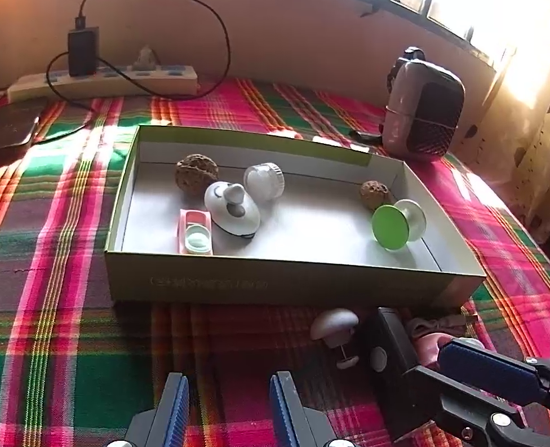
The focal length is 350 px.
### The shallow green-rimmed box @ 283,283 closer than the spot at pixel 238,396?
no

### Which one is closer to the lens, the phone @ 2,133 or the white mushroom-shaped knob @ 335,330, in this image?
That's the white mushroom-shaped knob.

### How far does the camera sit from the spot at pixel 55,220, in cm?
I'd estimate 20.1 cm.

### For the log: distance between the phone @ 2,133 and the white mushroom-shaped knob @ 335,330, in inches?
It comes to 13.5 in.

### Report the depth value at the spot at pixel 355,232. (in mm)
263 mm or so.

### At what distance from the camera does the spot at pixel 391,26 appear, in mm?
Its depth is about 552 mm.

